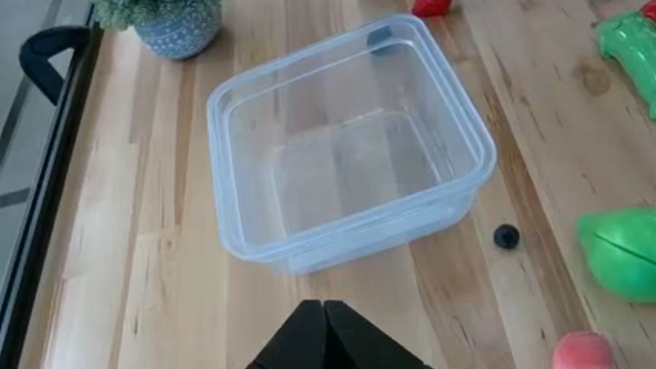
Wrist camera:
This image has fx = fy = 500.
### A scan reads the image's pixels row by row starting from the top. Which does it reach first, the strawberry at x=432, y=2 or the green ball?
the strawberry

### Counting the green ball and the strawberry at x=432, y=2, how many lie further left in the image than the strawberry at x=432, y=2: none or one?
none

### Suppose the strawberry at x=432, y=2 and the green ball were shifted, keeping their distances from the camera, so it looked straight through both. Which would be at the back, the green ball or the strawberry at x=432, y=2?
the strawberry

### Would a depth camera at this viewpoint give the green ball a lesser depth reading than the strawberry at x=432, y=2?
yes

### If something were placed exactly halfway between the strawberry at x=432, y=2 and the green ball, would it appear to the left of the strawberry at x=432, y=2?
no

